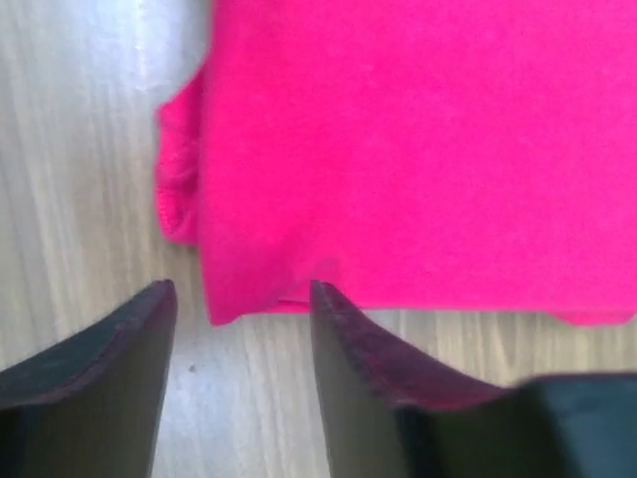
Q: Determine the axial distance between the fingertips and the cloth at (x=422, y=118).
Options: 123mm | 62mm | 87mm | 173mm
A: 62mm
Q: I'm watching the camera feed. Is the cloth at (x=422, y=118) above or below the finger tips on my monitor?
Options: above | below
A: above
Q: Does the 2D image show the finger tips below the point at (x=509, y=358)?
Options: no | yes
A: no
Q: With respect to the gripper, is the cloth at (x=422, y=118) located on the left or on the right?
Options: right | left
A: right
